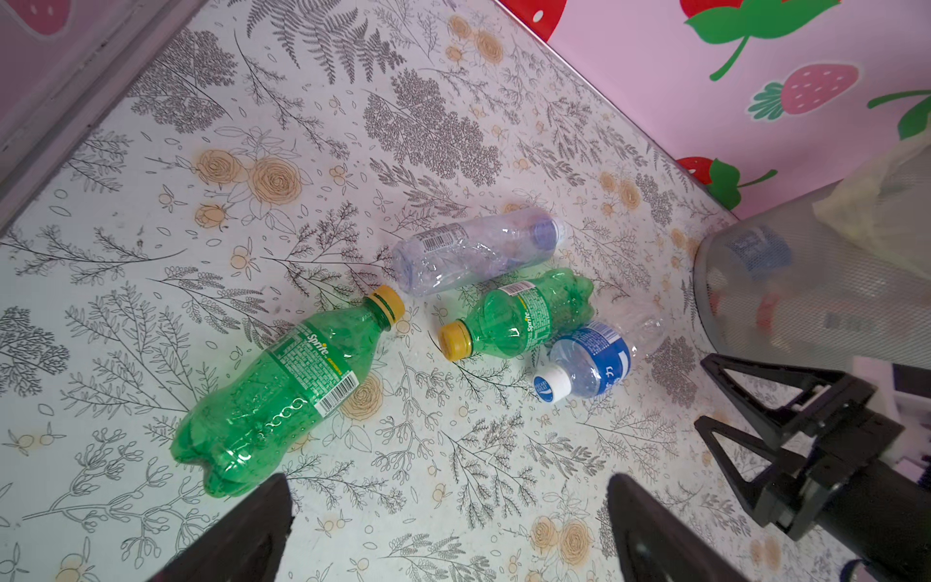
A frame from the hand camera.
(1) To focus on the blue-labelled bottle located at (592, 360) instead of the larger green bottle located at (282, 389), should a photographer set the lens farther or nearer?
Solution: Farther
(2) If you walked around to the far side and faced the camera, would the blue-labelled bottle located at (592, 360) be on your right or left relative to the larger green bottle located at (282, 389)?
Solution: Left
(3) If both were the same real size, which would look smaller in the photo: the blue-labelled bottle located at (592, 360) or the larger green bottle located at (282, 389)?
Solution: The blue-labelled bottle
